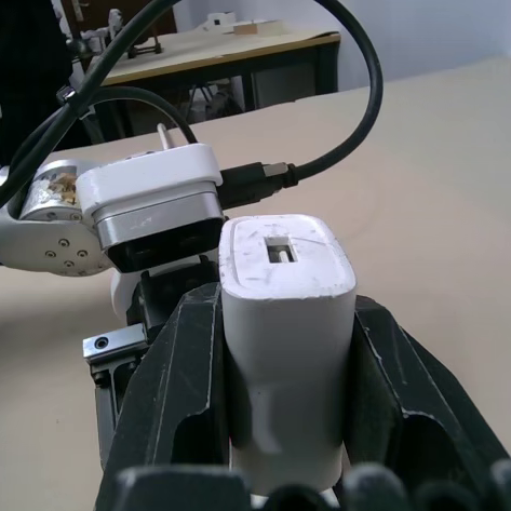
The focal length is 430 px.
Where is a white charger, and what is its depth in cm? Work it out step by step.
Pixel: (287, 281)
Edges: (231, 357), (347, 350)
Size in the image = √((347 − 231)² + (357 − 350)²) = 116 px
Real size ≈ 1.9 cm
Depth = focal length × real size / size in the image = 430 × 1.9 / 116 = 7.0 cm
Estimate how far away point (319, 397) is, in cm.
7.2
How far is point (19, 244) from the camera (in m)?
0.250
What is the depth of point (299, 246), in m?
0.077
